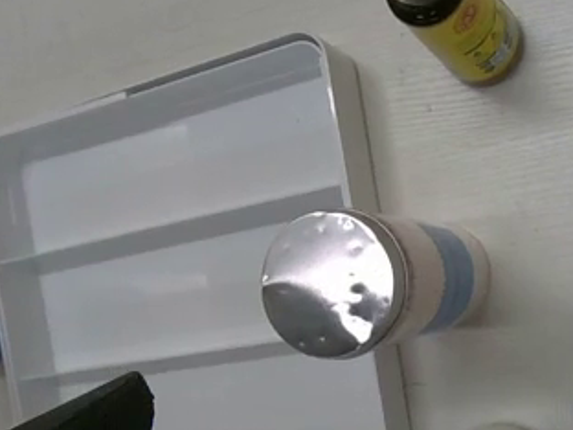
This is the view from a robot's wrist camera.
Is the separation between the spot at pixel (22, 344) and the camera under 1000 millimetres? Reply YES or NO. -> YES.
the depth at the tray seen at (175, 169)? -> 488 millimetres.
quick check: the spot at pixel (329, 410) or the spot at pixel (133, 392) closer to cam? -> The spot at pixel (133, 392).
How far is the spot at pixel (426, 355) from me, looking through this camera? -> 403 millimetres.
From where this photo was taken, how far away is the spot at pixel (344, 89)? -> 412 millimetres.
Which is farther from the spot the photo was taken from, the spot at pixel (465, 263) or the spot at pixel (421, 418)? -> The spot at pixel (421, 418).
